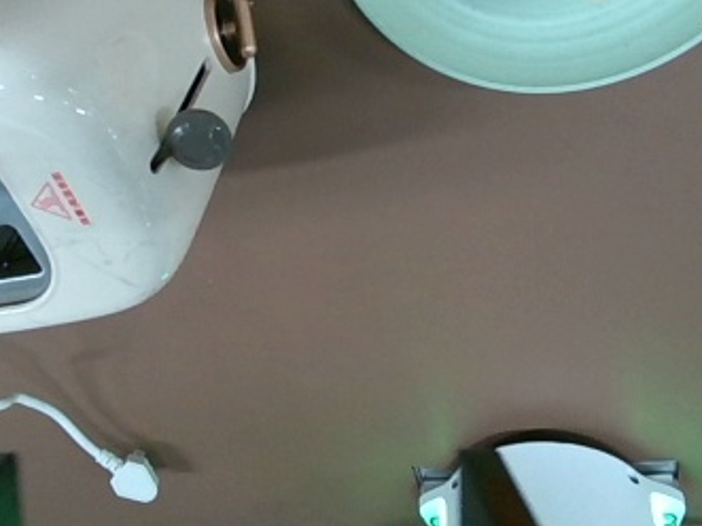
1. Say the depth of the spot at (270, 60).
I'd say 42.0 centimetres.
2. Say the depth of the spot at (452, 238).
I'd say 49.2 centimetres.
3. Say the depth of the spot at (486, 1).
I'd say 38.2 centimetres.
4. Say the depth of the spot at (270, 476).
I'd say 67.9 centimetres.
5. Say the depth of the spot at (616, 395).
I'd say 56.9 centimetres.
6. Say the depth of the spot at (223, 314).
I'd say 55.6 centimetres.
